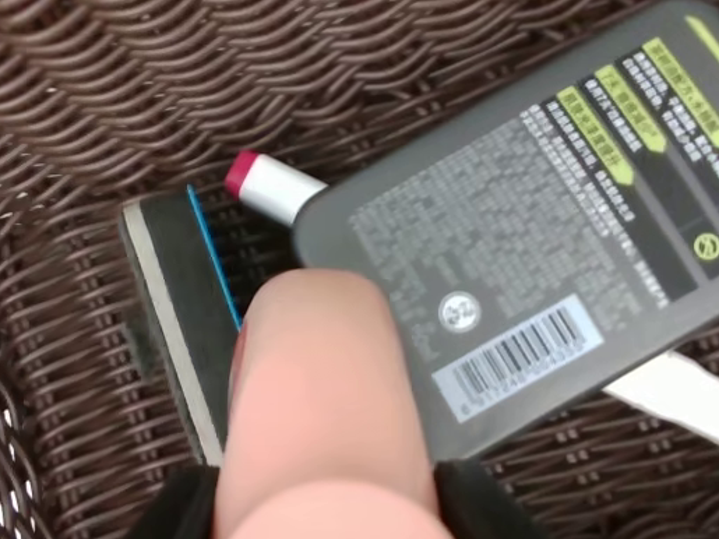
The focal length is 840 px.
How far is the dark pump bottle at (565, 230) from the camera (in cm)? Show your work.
True size ≈ 6.1 cm
Opposite edges: (492, 99), (640, 364)
Size in pixels = sqrt((640 - 492)^2 + (364 - 99)^2) = 304 px
Distance = focal length * true size / size in pixels = 840 * 6.1 / 304 = 16.9 cm
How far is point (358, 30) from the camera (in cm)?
20.4
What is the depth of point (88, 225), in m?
0.240
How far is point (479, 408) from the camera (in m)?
0.166
